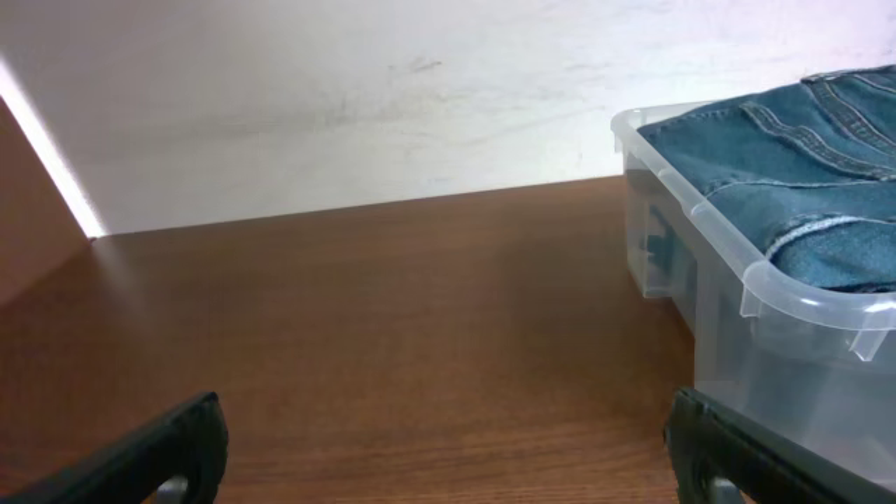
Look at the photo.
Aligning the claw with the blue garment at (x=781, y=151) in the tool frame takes 20.9 centimeters to the right and 0.5 centimeters up.
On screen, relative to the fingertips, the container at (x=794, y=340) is higher.
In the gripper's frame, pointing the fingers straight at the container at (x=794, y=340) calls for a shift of 14.0 centimeters to the right and 4.0 centimeters down.
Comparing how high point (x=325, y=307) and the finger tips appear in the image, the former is higher.
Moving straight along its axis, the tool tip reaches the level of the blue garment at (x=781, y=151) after 21.2 centimeters.
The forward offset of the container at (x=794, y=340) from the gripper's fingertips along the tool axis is 7.7 centimeters.
